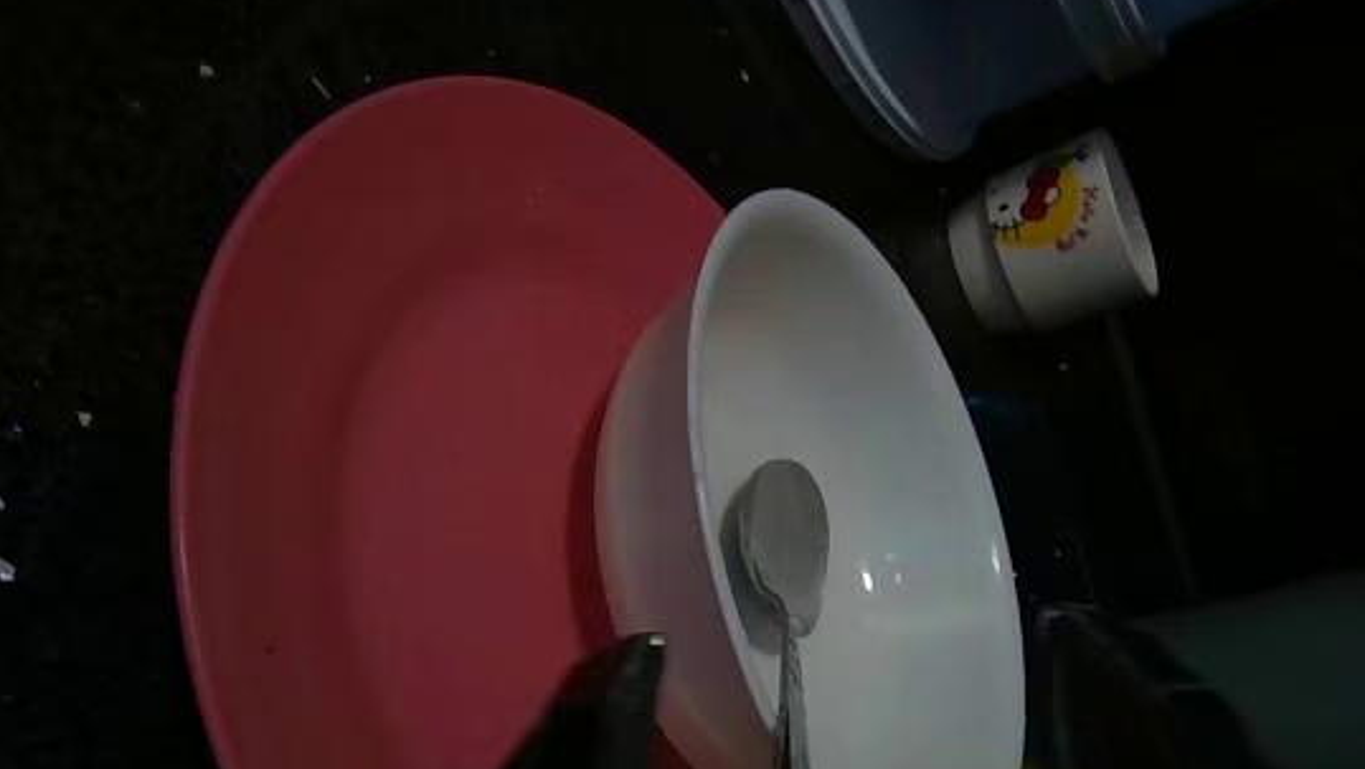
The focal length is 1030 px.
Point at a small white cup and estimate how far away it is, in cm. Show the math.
Pixel: (1054, 247)
Edge pixels: (1022, 163), (1074, 317)
Size in the image = √((1074 - 1022)² + (317 - 163)²) = 163 px
Real size ≈ 7.8 cm
Distance from the camera = focal length · real size / size in the image = 1030 · 7.8 / 163 = 49.3 cm
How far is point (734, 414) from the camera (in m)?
0.249
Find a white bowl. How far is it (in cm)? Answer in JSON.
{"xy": [800, 354], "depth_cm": 25.9}
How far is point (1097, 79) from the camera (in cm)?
46.4
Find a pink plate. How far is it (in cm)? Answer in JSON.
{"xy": [427, 298], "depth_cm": 18.5}
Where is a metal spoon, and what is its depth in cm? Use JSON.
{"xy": [777, 536], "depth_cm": 24.3}
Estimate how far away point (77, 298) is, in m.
0.137
